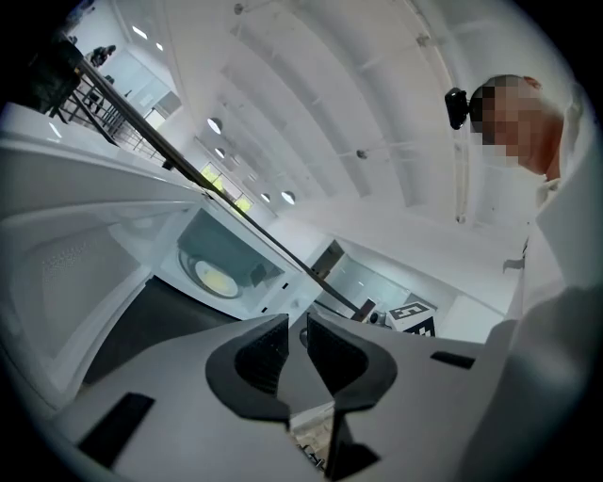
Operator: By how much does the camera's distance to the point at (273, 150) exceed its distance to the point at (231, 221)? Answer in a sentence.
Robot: From the camera, the point at (273, 150) is more distant than the point at (231, 221) by 4.1 meters.
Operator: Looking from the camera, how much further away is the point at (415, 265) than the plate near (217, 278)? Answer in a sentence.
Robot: The point at (415, 265) is farther from the camera than the plate near (217, 278) by 2.0 meters.
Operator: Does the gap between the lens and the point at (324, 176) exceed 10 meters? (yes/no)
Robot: no
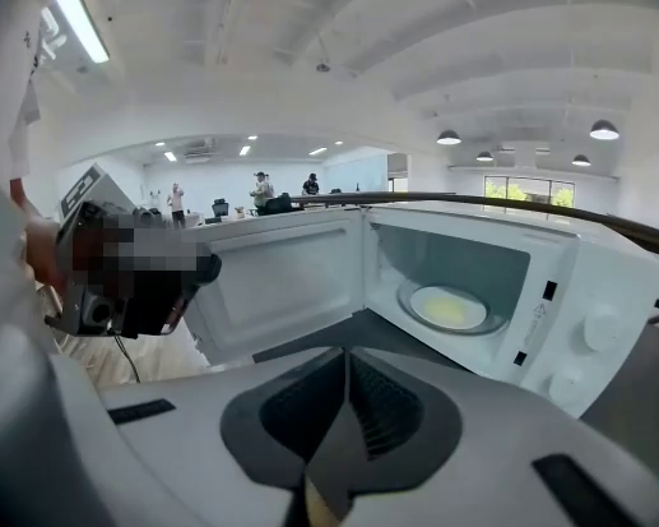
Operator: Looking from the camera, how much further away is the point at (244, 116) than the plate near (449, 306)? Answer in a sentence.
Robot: The point at (244, 116) is farther from the camera than the plate near (449, 306) by 2.4 meters.
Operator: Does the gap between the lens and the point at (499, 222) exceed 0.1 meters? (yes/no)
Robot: yes
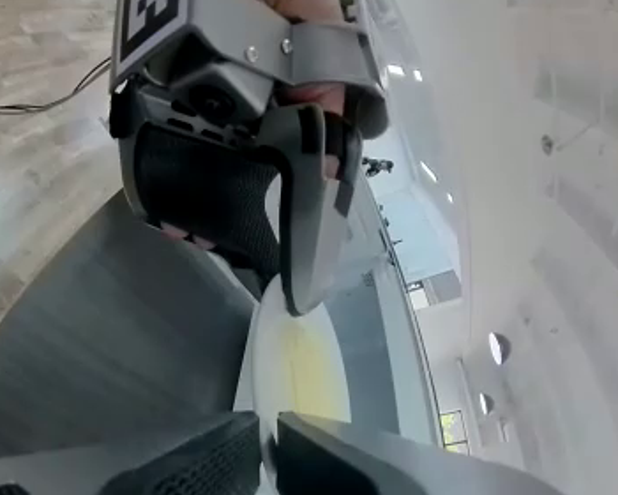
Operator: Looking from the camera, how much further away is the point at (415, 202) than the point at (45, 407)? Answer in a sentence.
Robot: The point at (415, 202) is farther from the camera than the point at (45, 407) by 5.5 meters.
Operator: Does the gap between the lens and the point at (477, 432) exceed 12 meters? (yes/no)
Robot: no
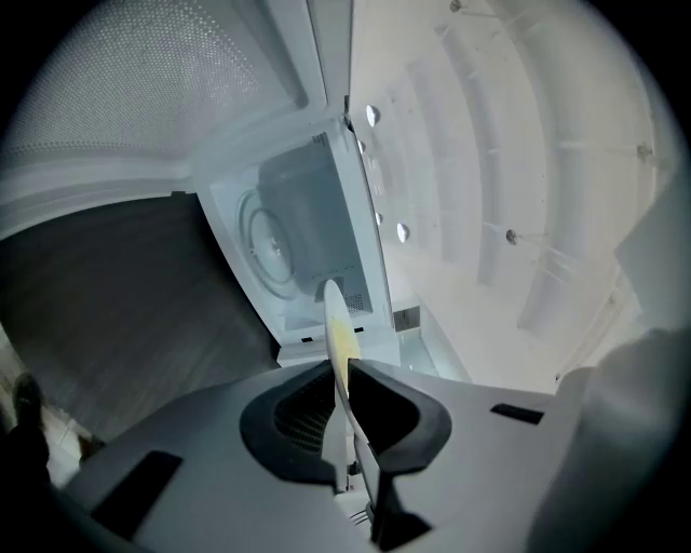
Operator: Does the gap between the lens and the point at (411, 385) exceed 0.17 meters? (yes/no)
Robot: no
